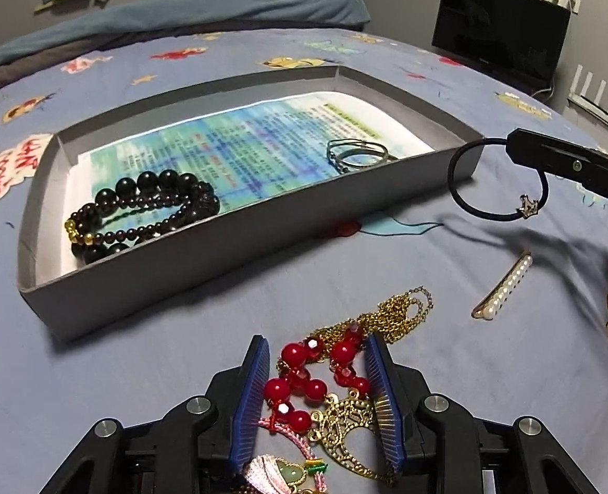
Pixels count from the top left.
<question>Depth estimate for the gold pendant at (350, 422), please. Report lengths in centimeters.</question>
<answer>9.7cm</answer>
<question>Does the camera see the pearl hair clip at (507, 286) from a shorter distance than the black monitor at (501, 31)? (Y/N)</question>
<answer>Y</answer>
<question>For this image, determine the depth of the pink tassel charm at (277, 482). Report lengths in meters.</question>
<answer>0.076m</answer>
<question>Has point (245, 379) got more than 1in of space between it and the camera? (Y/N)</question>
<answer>Y</answer>
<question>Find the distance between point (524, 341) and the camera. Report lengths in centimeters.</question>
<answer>11.7cm</answer>
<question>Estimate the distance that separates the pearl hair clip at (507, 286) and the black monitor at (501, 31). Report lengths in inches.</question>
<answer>62.7in</answer>
